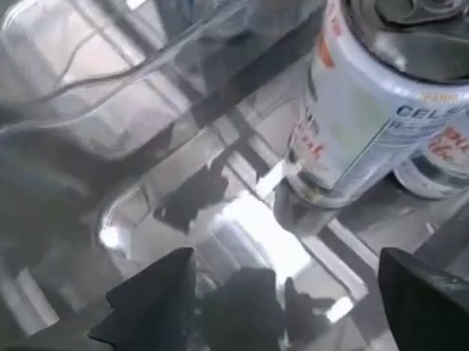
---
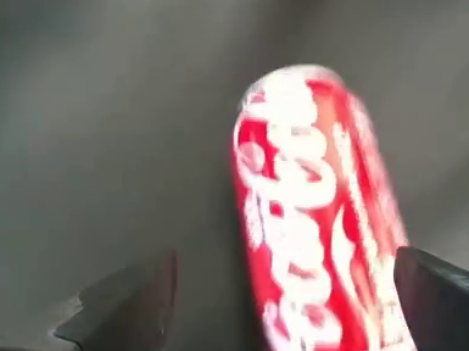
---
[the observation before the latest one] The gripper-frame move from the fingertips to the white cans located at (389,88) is 2.8 centimeters to the right, 4.6 centimeters up and 1.6 centimeters forward.
